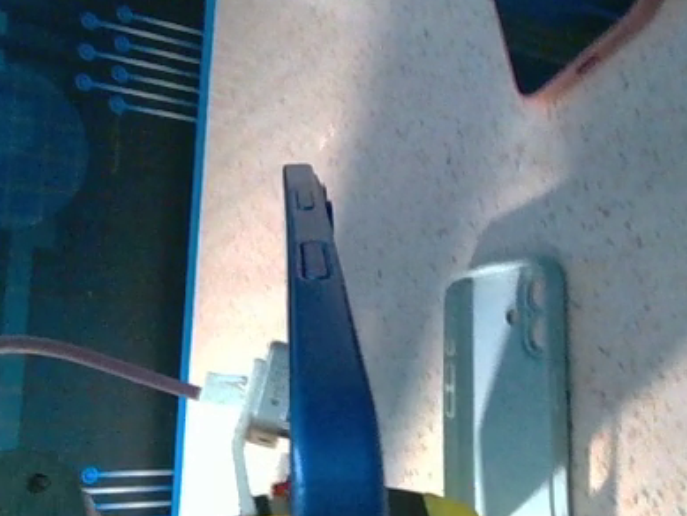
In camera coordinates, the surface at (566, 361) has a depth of 0.28 m.
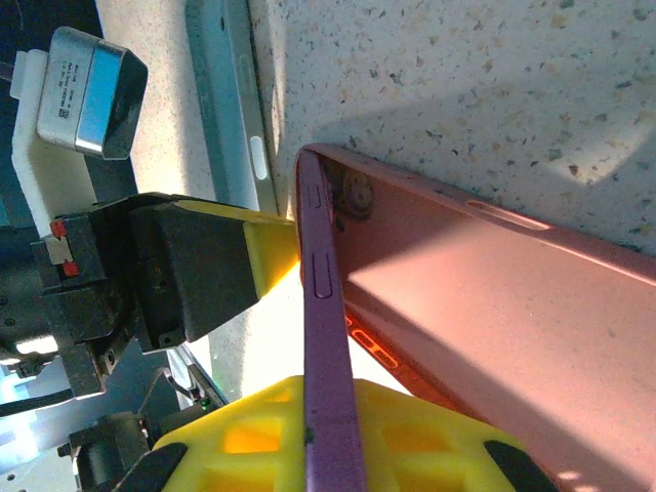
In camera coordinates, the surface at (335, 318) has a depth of 0.09 m.
